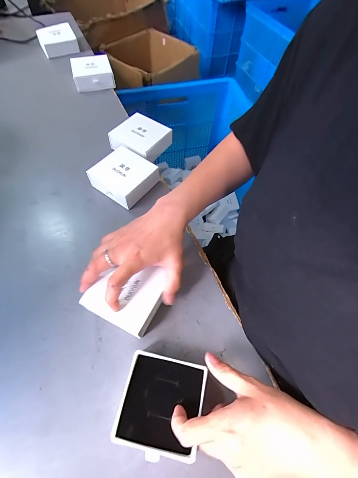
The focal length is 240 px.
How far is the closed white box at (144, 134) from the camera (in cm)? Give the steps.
Edge pixels: (115, 127), (169, 145)
Real size ≈ 11.7 cm
Apparent size = √((169 - 115)² + (145 - 127)²) = 57 px
Distance = focal length · real size / apparent size = 240 · 11.7 / 57 = 49.3 cm
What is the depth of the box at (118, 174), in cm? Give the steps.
Edge pixels: (100, 160), (147, 192)
Real size ≈ 10.5 cm
Apparent size = √((147 - 100)² + (192 - 160)²) = 57 px
Distance = focal length · real size / apparent size = 240 · 10.5 / 57 = 44.2 cm
